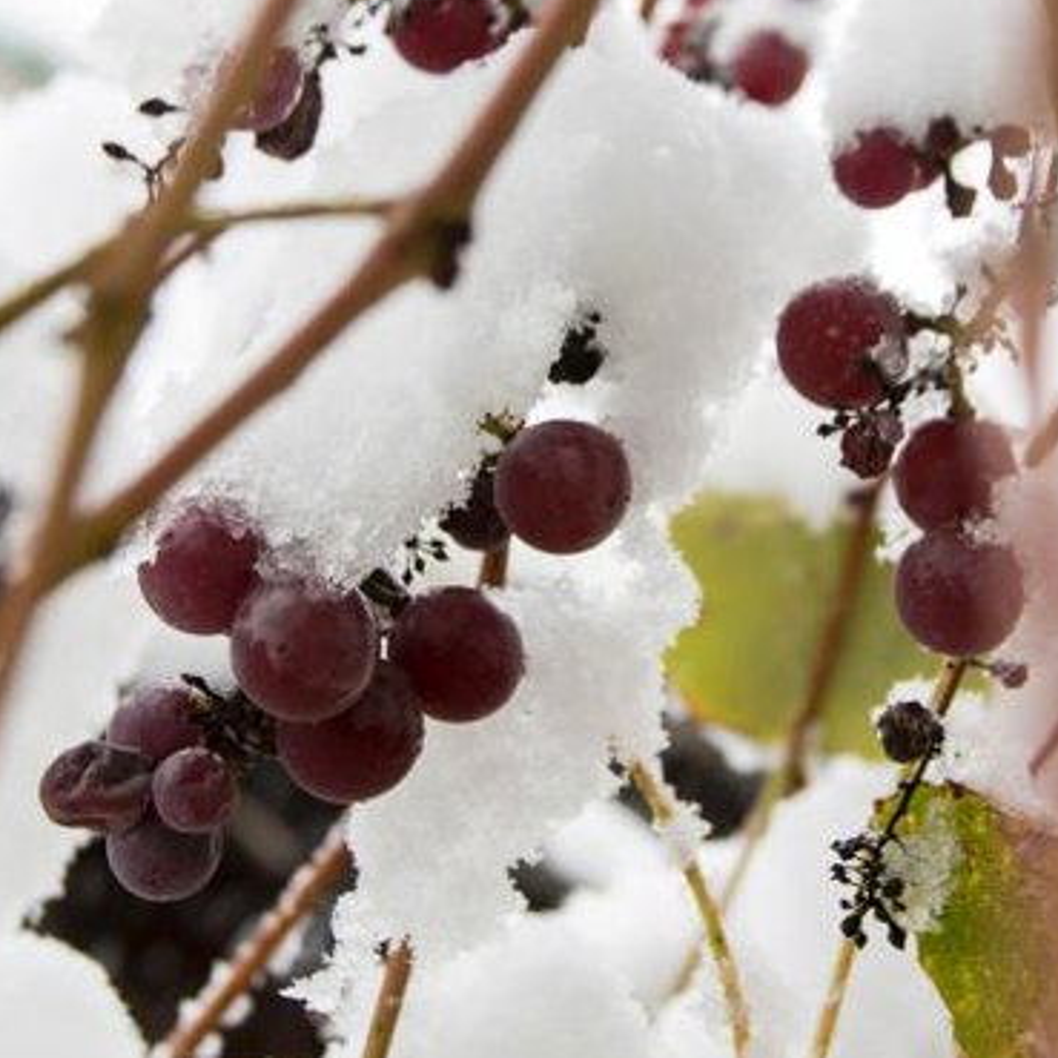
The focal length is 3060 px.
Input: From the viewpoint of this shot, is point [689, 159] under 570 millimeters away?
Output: yes
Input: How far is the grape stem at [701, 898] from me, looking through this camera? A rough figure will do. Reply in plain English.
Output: 306 millimeters from the camera.
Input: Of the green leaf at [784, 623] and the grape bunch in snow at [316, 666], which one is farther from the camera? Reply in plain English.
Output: The green leaf sits farther back.
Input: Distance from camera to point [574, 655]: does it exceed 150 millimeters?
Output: yes
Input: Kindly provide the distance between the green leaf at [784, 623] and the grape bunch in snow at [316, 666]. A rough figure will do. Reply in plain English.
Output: 162 millimeters or so.
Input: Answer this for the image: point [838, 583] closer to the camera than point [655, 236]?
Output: no
